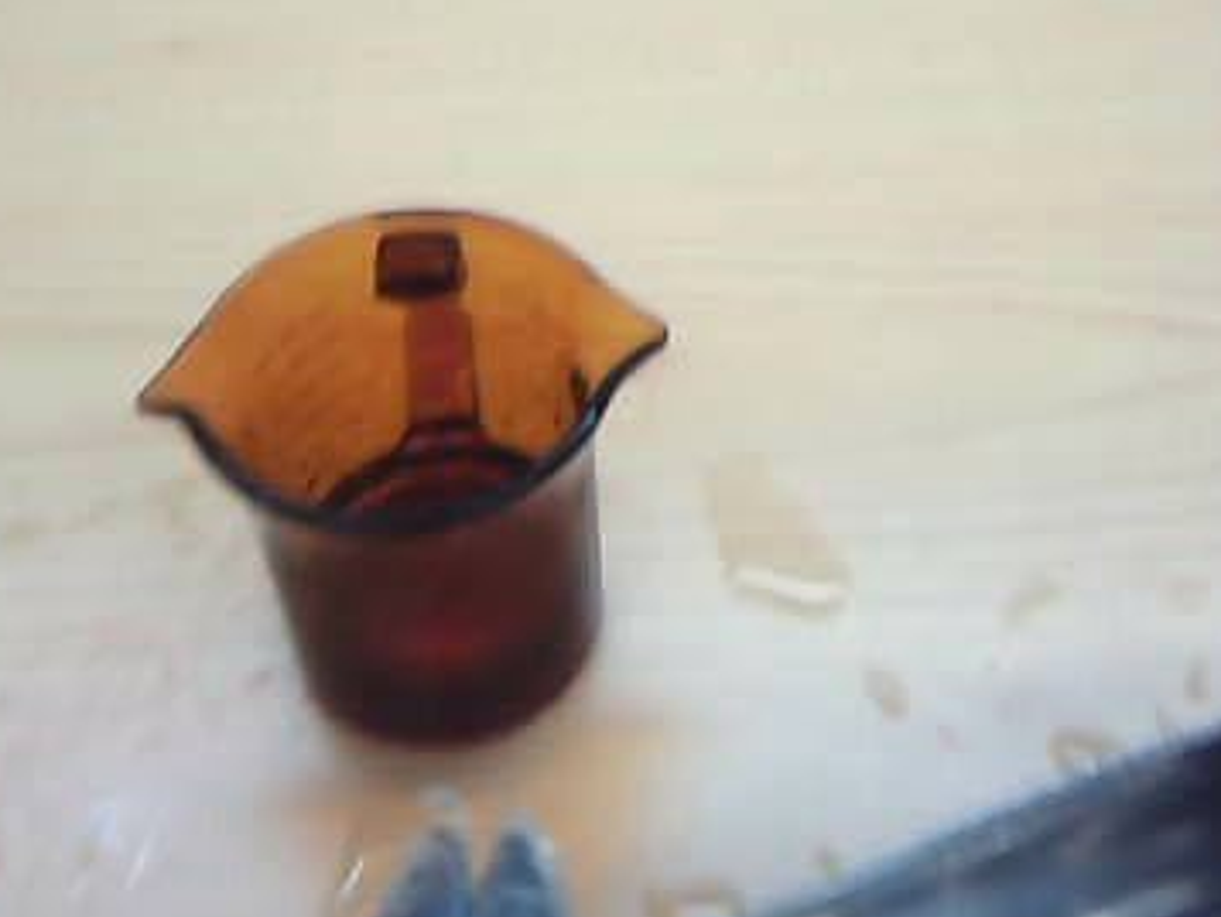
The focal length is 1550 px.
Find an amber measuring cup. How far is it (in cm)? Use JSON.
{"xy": [408, 378], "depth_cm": 24.4}
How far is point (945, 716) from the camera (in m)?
0.237
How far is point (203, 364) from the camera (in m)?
0.215
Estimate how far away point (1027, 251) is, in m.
0.310
